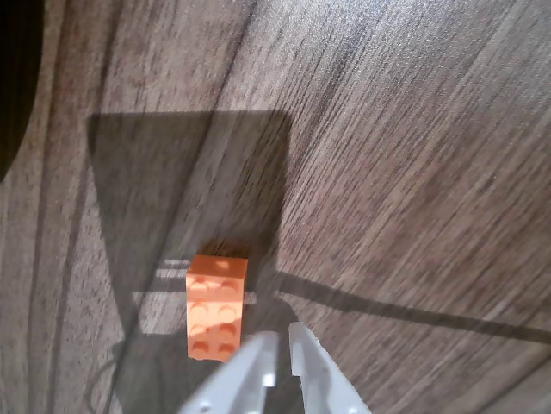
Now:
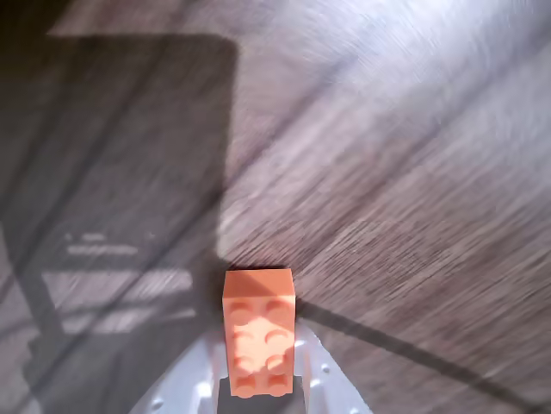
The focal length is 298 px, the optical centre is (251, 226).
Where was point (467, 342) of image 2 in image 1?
[455, 281]
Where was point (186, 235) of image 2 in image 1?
[164, 248]
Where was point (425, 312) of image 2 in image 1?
[396, 261]
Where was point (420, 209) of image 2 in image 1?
[346, 168]
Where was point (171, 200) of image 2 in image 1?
[143, 224]
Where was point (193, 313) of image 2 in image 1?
hidden
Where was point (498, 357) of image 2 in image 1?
[497, 289]
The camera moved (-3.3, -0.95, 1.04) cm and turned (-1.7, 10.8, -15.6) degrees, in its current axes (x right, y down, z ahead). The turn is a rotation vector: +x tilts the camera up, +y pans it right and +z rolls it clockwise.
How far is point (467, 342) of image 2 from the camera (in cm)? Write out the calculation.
Match in image 1: (455, 281)
Lens distortion: small
With the camera's turn undone = (455, 281) rotated by (1.7, -10.8, 15.6) degrees = (363, 308)
Parallax in x = 363 − 467 = -104 px
Pixels from centre = 363 − 251 = 112 px
Depth = (focal length × move right − pixels from centre × move ahead) ÷ parallax = (298 × (-3.3) − 112 × 1.04) ÷ (-104) = (-983.4 − 116.48) ÷ (-104) = -1099.88 ÷ (-104) = 10.6 cm
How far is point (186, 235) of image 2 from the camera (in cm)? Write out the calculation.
Match in image 1: (164, 248)
Lens distortion: small
With the camera's turn undone = (164, 248) rotated by (1.7, -10.8, 15.6) degrees = (98, 206)
Parallax in x = 98 − 186 = -88 px
Pixels from centre = 98 − 251 = -153 px
Depth = (focal length × move right − pixels from centre × move ahead) ÷ parallax = (298 × (-3.3) − (-153) × 1.04) ÷ (-88) = (-983.4 − (-159.12)) ÷ (-88) = -824.28 ÷ (-88) = 9.4 cm
